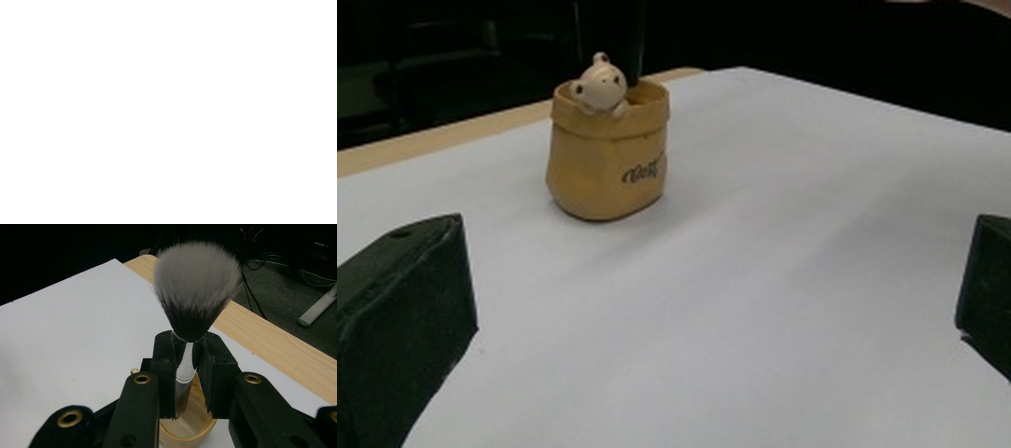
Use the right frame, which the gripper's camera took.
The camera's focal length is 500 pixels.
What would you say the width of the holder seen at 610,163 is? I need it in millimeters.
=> 74 millimeters
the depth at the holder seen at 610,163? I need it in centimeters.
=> 31.0 centimeters
